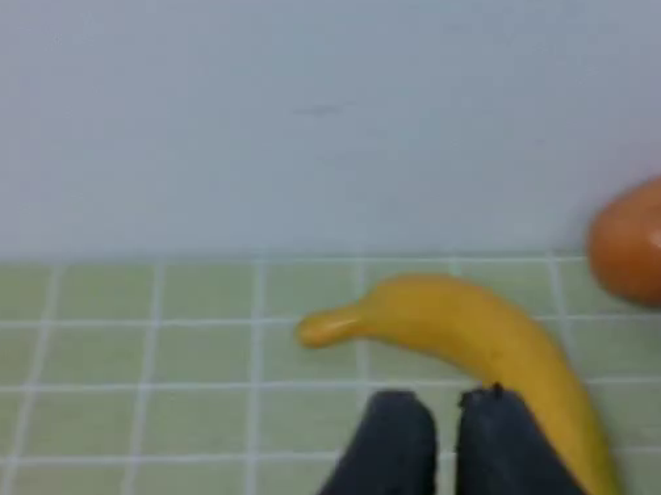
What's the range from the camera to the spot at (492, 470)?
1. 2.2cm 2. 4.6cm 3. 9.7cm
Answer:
3
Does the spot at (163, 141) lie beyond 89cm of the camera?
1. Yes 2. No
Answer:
2
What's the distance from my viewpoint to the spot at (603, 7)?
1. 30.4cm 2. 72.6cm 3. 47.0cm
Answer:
3
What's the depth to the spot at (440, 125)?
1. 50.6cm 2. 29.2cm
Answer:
1
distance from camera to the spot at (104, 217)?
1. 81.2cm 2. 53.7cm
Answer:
2
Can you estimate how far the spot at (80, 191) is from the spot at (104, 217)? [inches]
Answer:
0.7in.
